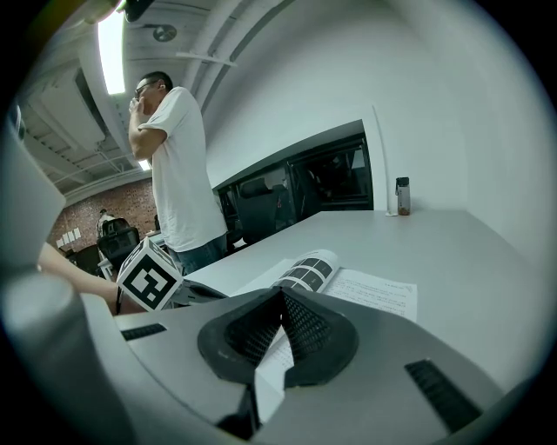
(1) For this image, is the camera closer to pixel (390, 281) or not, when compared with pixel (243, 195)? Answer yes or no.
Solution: yes
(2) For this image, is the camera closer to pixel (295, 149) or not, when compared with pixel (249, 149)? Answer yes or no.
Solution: yes
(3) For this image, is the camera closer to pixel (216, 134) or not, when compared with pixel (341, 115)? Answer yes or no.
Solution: no
